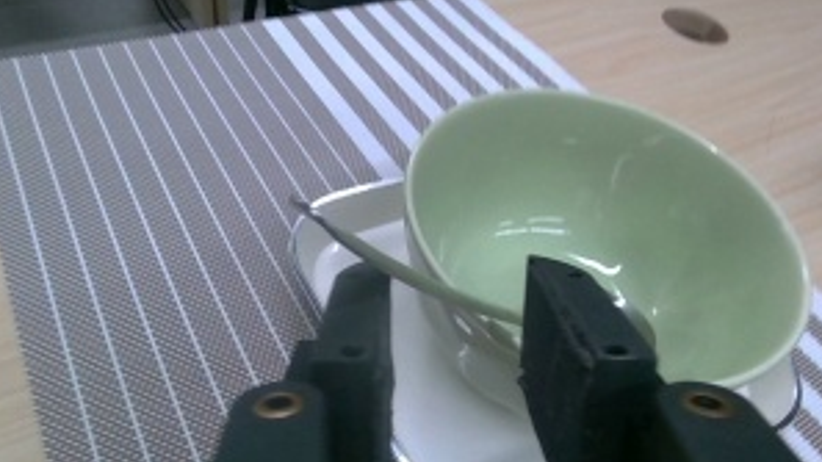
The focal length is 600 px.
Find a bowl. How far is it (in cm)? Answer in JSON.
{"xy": [557, 175], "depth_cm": 23.0}
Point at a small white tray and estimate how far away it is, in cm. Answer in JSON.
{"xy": [463, 441], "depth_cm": 19.8}
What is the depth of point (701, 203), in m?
0.211
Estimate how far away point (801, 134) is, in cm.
35.6
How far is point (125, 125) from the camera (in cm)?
27.3
